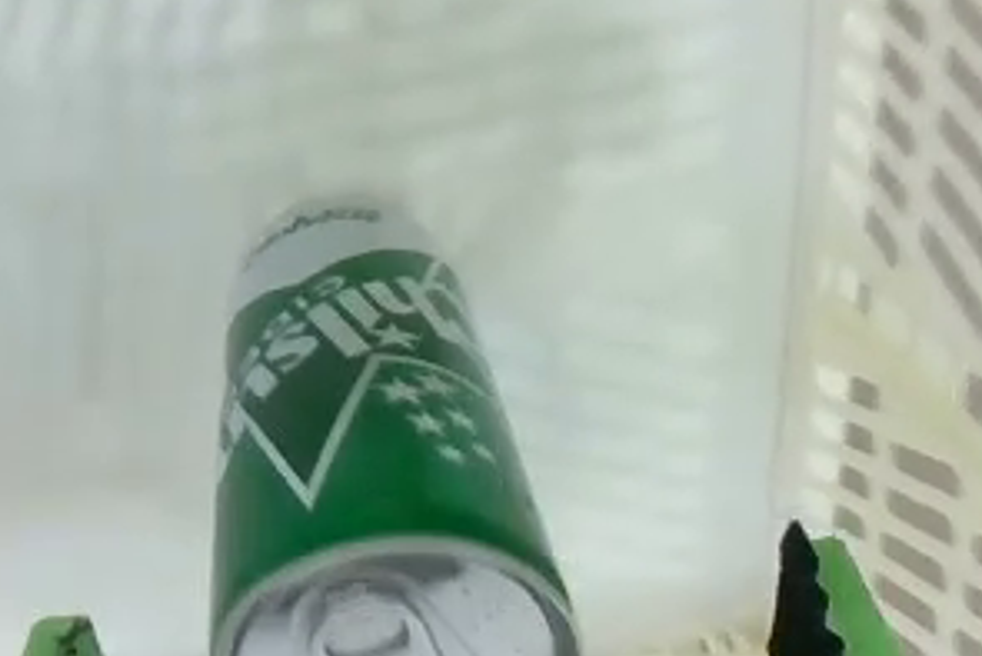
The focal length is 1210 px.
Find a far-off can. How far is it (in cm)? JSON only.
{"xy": [397, 641], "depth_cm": 15.3}
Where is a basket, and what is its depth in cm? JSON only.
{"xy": [913, 121], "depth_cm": 22.5}
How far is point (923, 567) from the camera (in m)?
0.234
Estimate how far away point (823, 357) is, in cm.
28.1
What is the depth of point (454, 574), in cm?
15.0
